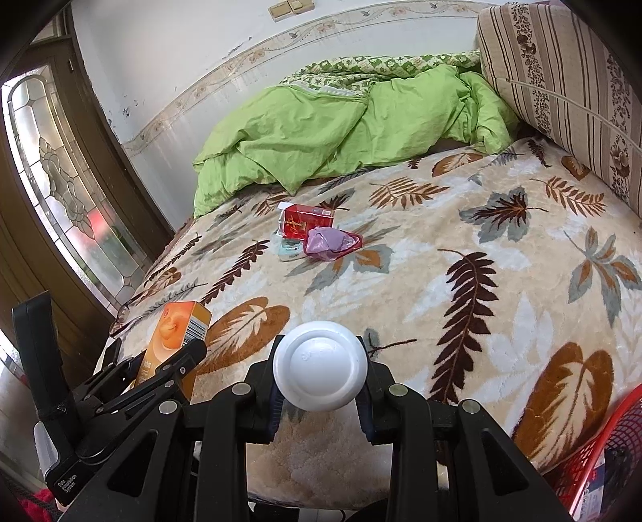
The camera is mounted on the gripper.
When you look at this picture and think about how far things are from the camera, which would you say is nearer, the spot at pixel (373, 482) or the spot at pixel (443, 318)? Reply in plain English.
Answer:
The closer one is the spot at pixel (373, 482).
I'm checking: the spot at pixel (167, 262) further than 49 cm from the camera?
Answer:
Yep.
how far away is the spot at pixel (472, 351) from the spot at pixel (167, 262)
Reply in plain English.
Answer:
77.7 cm or so.
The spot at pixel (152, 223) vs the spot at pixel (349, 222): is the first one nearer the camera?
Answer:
Nope.
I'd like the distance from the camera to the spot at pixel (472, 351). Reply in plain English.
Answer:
I'd estimate 17.2 cm.
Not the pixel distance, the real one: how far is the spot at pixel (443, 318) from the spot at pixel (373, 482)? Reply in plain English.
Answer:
My estimate is 16.0 cm.
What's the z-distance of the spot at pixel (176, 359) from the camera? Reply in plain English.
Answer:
Looks like 15.5 cm.
